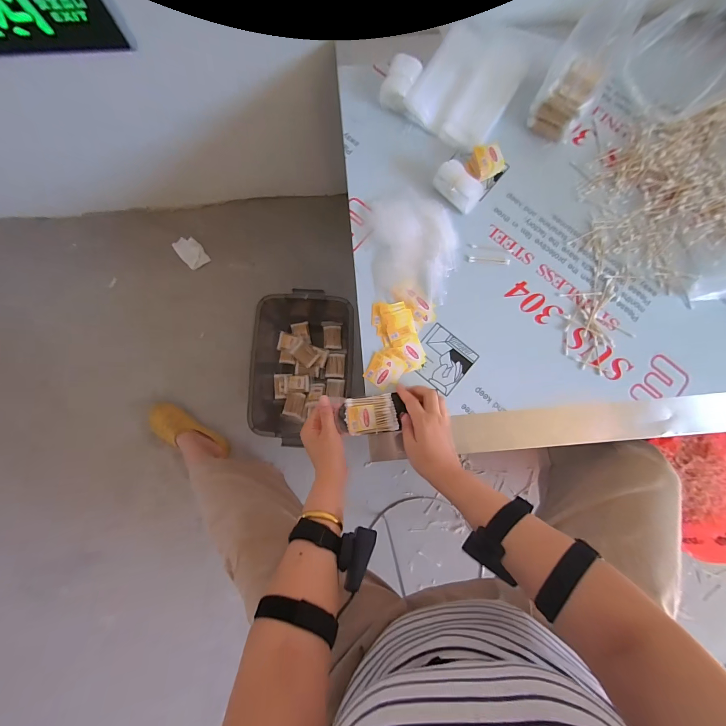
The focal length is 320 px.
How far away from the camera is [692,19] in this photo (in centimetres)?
55.7

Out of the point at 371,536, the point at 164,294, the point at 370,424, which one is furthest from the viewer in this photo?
the point at 164,294

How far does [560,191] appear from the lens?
1.898 feet

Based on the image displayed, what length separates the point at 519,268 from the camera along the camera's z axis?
56.3 centimetres

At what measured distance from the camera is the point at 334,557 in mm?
387

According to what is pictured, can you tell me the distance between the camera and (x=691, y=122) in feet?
1.950

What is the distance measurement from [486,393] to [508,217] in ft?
1.055

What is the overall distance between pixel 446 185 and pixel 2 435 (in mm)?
2059

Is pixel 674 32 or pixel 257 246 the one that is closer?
pixel 674 32

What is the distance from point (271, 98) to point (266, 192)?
286mm

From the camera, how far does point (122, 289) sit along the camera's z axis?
3.942ft

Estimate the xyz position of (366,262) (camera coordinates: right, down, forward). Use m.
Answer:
(0.007, -0.178, 0.567)

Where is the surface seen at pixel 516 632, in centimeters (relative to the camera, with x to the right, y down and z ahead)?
(17.1, 30.0, 35.7)

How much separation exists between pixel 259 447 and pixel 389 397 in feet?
1.902

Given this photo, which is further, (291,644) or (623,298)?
(623,298)

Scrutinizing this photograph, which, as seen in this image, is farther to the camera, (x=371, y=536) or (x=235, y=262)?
(x=235, y=262)

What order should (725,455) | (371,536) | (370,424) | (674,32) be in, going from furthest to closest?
(725,455) → (674,32) → (370,424) → (371,536)

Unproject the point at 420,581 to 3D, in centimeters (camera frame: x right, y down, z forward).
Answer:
(16.8, 63.5, 92.8)

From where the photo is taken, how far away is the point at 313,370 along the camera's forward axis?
975mm

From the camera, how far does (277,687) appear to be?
26.3cm

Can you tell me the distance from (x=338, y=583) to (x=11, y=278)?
1550 mm

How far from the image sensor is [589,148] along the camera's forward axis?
0.592 metres

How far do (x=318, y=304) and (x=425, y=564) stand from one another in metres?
0.829
